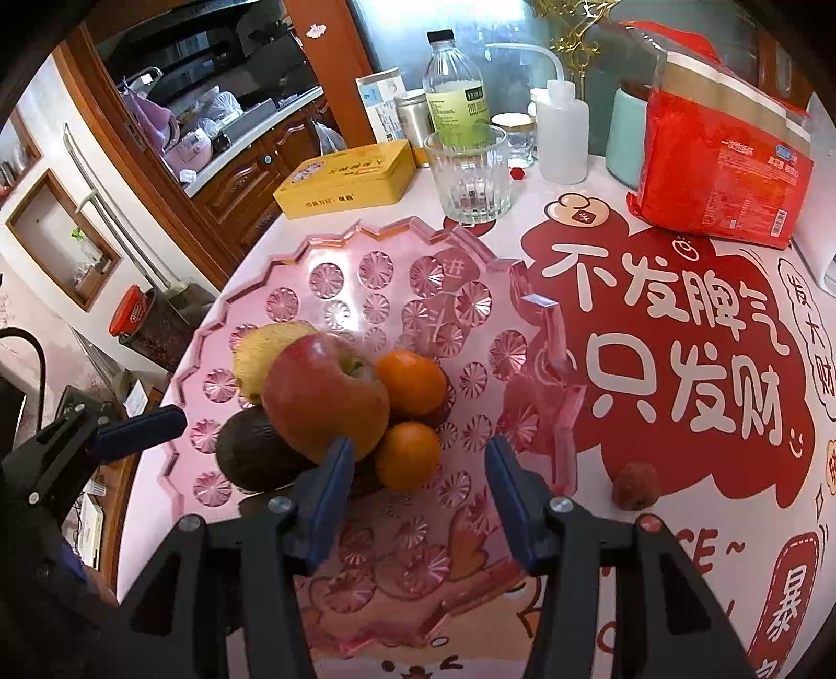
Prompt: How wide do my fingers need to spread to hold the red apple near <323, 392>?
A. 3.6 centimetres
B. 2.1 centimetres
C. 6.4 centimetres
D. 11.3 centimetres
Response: C.

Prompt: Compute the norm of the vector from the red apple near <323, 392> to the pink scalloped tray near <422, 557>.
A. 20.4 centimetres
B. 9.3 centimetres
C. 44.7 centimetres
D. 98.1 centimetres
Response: B.

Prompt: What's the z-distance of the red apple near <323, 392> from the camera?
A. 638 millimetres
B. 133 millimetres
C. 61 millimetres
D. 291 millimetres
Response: B.

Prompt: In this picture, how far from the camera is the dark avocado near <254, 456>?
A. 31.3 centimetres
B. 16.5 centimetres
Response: B.

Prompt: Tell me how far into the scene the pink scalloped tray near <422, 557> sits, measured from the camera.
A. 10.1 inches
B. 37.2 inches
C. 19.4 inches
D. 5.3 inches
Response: D.

